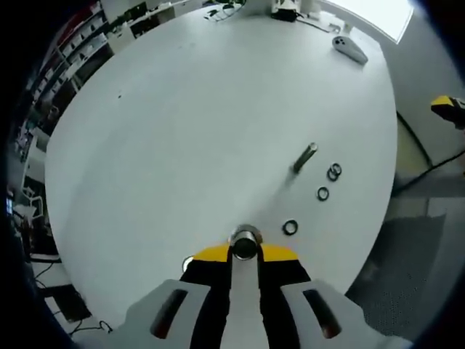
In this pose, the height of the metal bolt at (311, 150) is 61 millimetres.
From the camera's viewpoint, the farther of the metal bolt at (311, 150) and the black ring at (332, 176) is the black ring.
